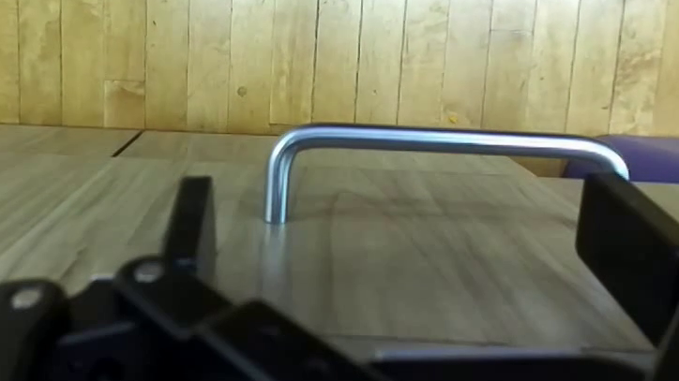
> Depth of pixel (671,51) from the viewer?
It's 96.5 cm away.
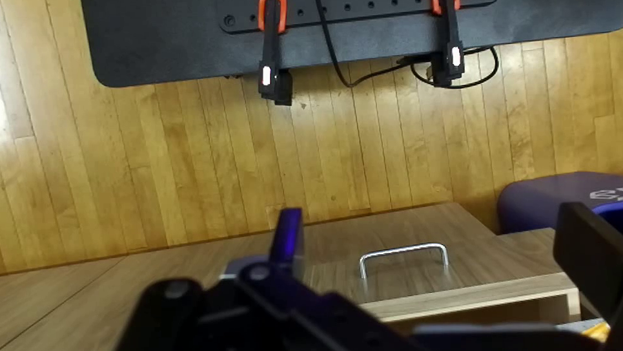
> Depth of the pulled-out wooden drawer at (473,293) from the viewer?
It's 52.1 cm away.
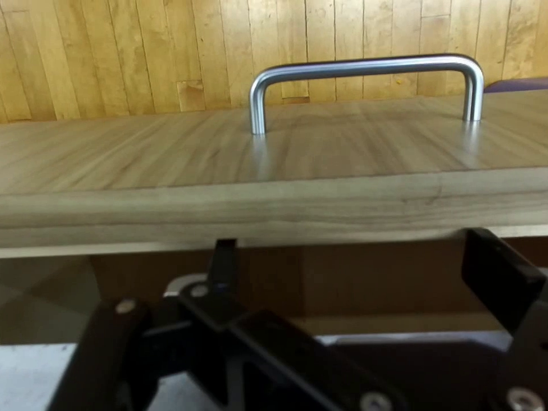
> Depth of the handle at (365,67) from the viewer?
It's 19.8 cm away.
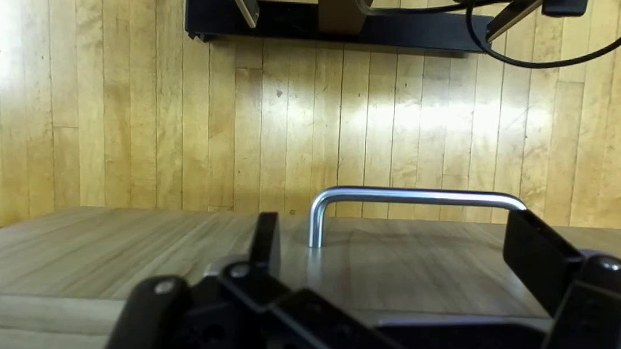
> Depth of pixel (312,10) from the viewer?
It's 82.3 cm away.
